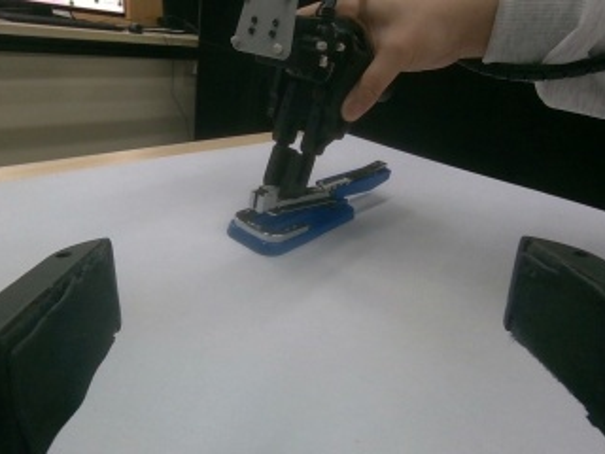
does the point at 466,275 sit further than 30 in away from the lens Nope.
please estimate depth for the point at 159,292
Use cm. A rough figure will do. 26 cm.
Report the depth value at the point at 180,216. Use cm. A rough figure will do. I'd say 36 cm.
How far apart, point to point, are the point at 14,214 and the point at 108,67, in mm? That's roughly 1444 mm.
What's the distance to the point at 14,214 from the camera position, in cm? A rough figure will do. 31 cm, roughly.
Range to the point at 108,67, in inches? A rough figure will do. Estimated at 60 in.
